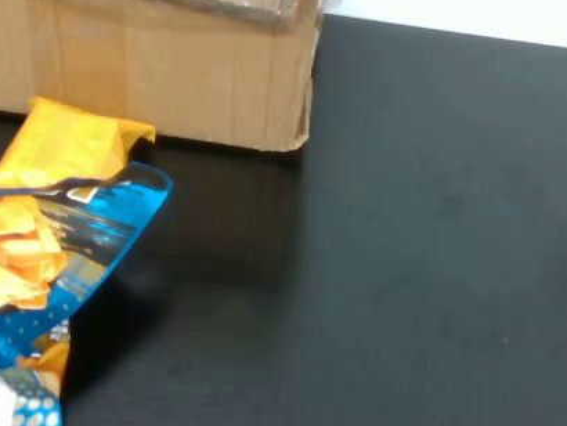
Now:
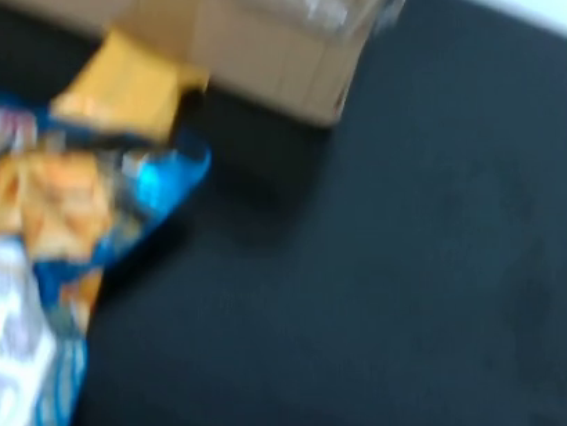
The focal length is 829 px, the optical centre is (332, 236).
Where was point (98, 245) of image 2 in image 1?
[53, 286]
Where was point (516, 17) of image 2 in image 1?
[462, 33]
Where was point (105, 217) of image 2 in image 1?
[57, 255]
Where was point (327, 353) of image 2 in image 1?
[364, 372]
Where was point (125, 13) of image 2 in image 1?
[50, 77]
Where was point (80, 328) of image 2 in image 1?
[50, 392]
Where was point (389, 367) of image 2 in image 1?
[443, 373]
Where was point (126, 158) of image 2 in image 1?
[72, 196]
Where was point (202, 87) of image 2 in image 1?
[150, 140]
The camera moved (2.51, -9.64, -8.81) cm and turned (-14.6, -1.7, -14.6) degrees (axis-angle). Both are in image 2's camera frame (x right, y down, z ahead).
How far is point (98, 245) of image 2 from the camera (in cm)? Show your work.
Same point in image 1: (53, 286)
Lens distortion: small
Without the rotation = (53, 286) rotated by (14.6, 1.7, 14.6) degrees = (96, 4)
Disparity in y = 4 - 245 = -241 px
Pixels from centre = 4 - 236 = -232 px
Depth = (focal length × move down - pixels from centre × move ahead) / disparity = (829 × (-9.64) - (-232) × (-8.81)) / (-241) = (-7991.56 - 2043.92) / (-241) = -10035.48 / (-241) = 41.6 cm
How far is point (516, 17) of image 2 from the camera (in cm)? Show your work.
Same point in image 1: (462, 33)
Lens distortion: small
Without the rotation = (462, 33) rotated by (14.6, 1.7, 14.6) degrees = (582, -162)
Disparity in y = -162 - 17 = -179 px
Pixels from centre = -162 - 236 = -398 px
Depth = (focal length × move down - pixels from centre × move ahead) / disparity = (829 × (-9.64) - (-398) × (-8.81)) / (-179) = (-7991.56 - 3506.38) / (-179) = -11497.94 / (-179) = 64.2 cm
